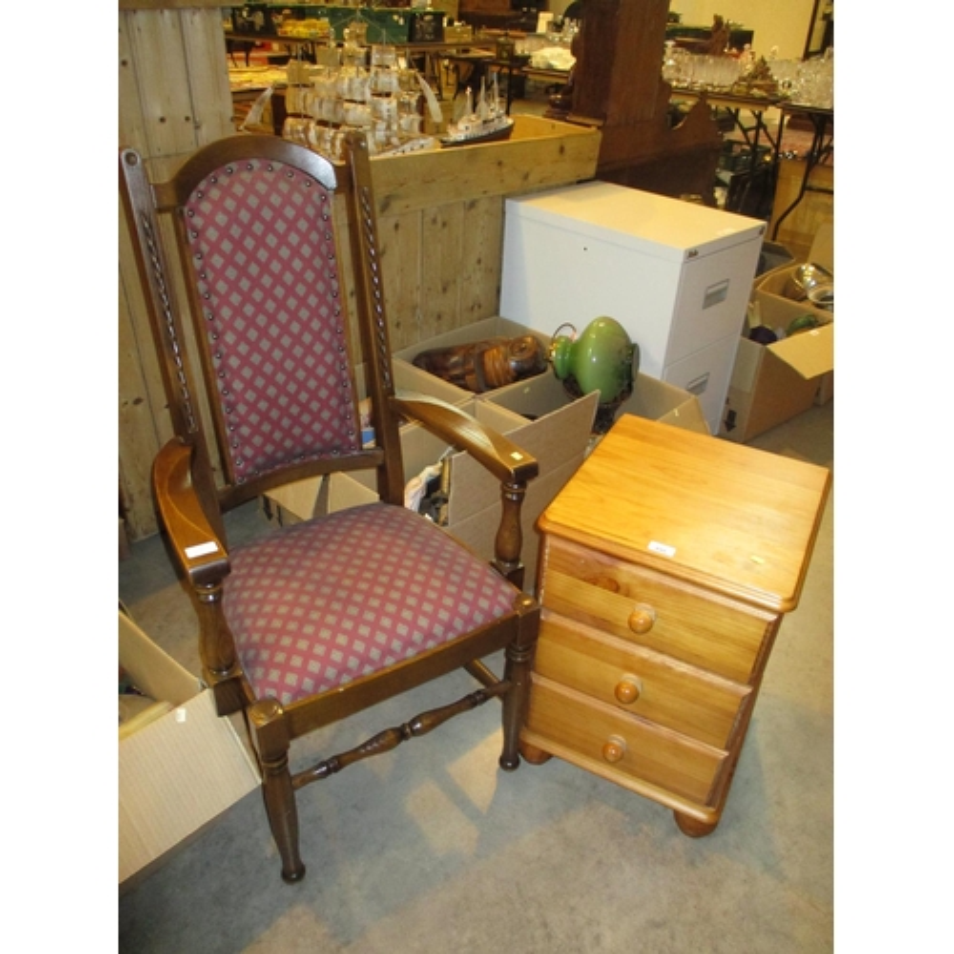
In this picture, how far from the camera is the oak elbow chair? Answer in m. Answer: Roughly 1.87 m.
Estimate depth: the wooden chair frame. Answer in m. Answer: Roughly 1.81 m.
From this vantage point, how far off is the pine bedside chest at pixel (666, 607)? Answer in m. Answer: Roughly 1.71 m.
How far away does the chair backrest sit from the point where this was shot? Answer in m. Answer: Roughly 1.77 m.
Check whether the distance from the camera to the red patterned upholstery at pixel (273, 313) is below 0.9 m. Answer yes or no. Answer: No.
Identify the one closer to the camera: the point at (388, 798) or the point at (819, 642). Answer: The point at (388, 798).
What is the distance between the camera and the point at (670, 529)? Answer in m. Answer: Roughly 1.73 m.
